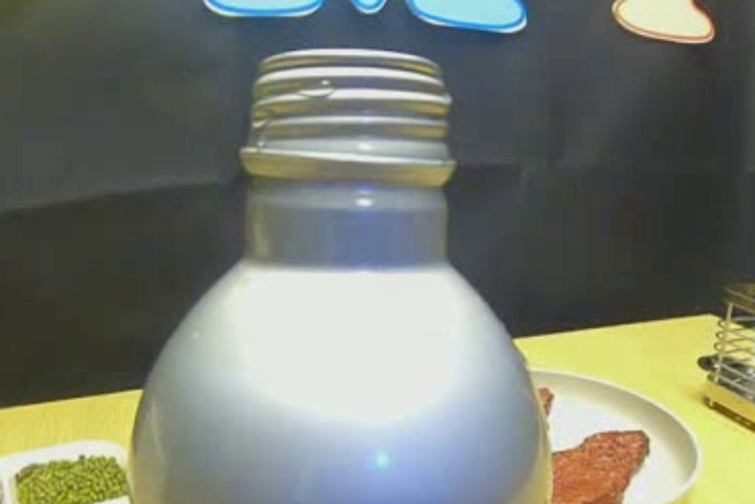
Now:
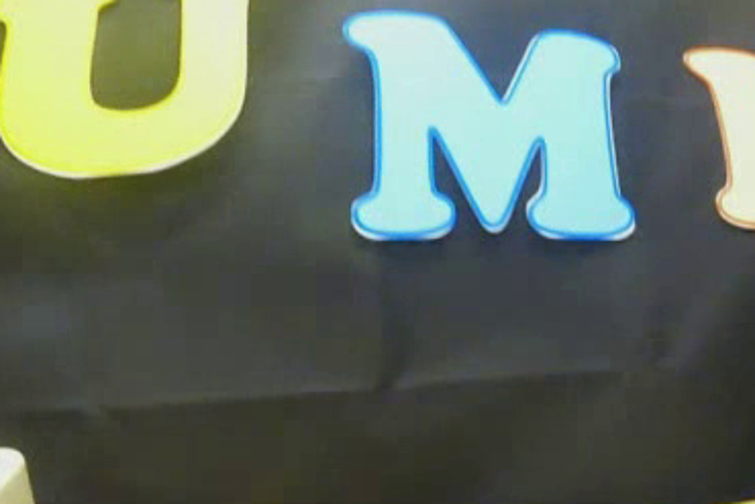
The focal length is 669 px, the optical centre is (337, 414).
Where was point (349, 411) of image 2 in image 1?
[201, 216]
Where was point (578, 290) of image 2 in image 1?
[466, 81]
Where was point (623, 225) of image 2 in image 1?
[514, 19]
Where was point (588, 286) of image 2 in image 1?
[477, 78]
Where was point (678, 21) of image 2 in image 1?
out of view
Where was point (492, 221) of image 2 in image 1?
[367, 2]
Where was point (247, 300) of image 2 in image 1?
[73, 91]
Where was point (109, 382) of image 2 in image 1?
out of view
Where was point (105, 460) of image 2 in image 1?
out of view
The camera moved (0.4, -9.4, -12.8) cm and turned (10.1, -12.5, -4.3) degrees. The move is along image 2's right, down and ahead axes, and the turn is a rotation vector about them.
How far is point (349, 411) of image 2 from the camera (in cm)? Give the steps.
In image 1: (201, 216)
Lens distortion: too large to triangulate
Depth by eye ≈ 70.5 cm
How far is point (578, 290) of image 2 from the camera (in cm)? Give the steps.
In image 1: (466, 81)
Lens distortion: too large to triangulate
Depth by eye ≈ 71.8 cm
